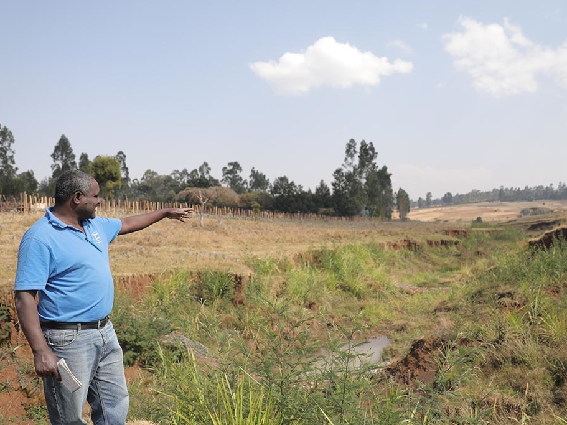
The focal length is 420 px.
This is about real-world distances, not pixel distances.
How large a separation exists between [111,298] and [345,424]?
1540 millimetres

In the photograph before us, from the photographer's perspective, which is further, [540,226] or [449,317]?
[540,226]

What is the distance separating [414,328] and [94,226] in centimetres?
729

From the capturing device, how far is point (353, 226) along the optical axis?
3098 cm

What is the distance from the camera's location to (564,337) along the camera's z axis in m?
5.15

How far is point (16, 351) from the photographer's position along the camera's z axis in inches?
209

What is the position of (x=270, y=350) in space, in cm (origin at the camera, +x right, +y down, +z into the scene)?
(-8, 91, 277)

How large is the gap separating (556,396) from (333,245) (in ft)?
32.9

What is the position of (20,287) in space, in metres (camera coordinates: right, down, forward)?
(-1.31, 0.38, 2.12)

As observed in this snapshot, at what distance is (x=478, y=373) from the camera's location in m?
5.05

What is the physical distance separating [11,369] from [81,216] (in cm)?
364

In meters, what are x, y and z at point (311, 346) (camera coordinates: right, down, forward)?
(0.18, 0.86, 2.68)

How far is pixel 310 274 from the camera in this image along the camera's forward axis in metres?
11.1

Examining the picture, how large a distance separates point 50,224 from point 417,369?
476 centimetres

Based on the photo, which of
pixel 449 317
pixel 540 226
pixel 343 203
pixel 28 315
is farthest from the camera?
pixel 343 203

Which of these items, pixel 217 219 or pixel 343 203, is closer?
pixel 217 219

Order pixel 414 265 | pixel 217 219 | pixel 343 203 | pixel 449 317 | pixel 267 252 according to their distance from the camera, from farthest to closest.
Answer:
pixel 343 203, pixel 217 219, pixel 414 265, pixel 267 252, pixel 449 317

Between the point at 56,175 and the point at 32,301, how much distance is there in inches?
2286

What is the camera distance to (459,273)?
15053 millimetres

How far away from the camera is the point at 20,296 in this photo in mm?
2119

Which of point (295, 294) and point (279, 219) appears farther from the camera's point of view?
point (279, 219)

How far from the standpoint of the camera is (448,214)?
76.8 metres

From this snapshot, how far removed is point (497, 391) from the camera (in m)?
4.27
